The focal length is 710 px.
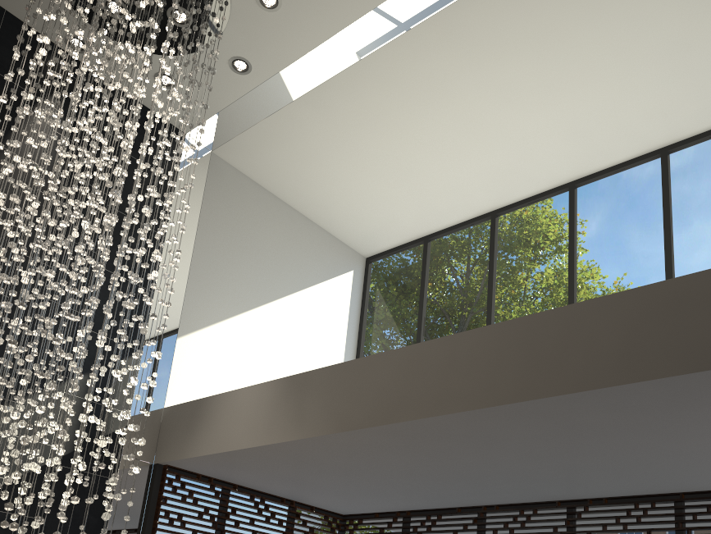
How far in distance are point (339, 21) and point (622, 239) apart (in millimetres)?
3004

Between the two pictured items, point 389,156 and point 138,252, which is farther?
point 389,156

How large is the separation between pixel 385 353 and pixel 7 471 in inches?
100

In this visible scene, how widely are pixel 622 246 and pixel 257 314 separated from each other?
348 cm

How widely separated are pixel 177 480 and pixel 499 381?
322 cm

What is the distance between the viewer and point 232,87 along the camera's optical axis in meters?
6.55

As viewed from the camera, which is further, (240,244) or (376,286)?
(376,286)

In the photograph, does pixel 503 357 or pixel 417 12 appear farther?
pixel 417 12

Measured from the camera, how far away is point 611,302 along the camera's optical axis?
357 cm

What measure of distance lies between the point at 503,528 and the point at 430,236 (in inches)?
138

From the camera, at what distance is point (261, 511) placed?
6300 mm

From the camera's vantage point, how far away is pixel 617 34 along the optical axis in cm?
566

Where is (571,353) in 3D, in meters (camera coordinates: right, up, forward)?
(1.10, -0.44, 3.58)

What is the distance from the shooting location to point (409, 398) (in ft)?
13.7

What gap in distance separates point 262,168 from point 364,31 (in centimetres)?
202

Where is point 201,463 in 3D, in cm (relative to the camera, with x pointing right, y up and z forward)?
(-126, -157, 557)

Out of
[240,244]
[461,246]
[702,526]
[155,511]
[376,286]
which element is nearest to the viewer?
[702,526]

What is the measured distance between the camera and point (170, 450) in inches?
224

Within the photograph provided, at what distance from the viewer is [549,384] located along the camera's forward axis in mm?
3585

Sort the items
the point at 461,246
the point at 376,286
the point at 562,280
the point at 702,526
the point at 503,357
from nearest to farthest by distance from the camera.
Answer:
the point at 503,357, the point at 702,526, the point at 562,280, the point at 461,246, the point at 376,286

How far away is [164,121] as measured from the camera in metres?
4.89

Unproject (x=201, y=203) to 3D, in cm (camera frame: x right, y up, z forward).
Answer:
(-146, 57, 702)

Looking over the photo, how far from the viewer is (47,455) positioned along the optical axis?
5.15 m
